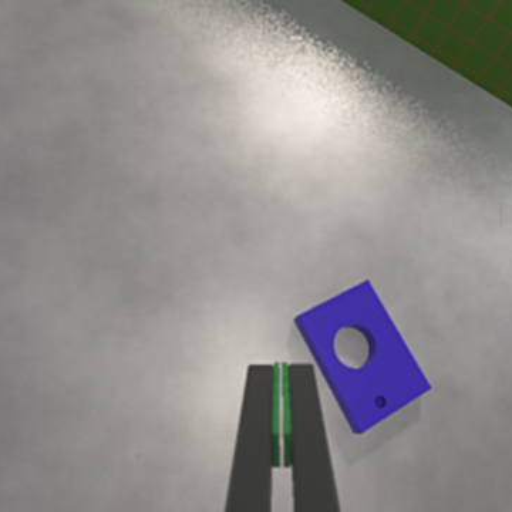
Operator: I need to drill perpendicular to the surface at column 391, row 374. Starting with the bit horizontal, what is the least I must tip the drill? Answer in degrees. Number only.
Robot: 90
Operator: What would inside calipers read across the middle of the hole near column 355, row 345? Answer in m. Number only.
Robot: 0.027
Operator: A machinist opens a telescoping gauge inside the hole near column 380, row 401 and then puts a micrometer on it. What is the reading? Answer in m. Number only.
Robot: 0.008
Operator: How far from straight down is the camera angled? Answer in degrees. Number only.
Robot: 20
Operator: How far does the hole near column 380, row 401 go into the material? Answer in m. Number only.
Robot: 0.006
